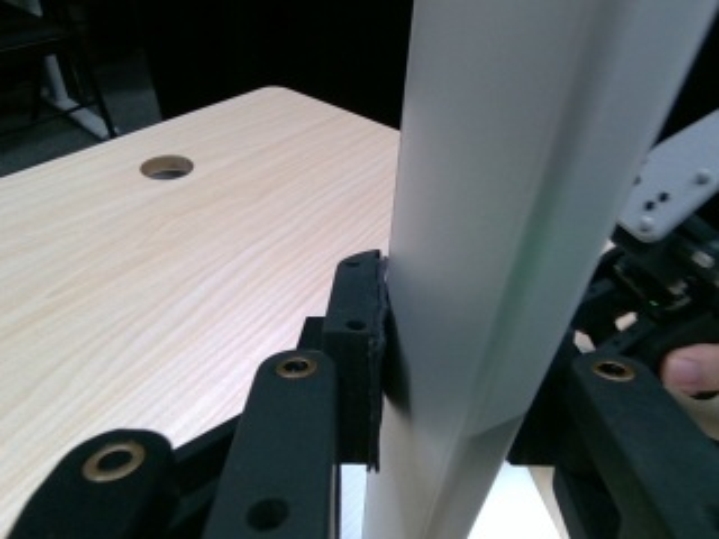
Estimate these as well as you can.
* **the surface at (686, 156) range from camera:** 21.7 cm
* **the surface at (156, 147) range from camera:** 51.8 cm
* **the surface at (25, 28) range from camera:** 134.5 cm
* **the surface at (57, 297) range from camera:** 34.6 cm
* **the surface at (351, 304) range from camera:** 9.1 cm
* **the surface at (93, 138) range from camera:** 168.4 cm
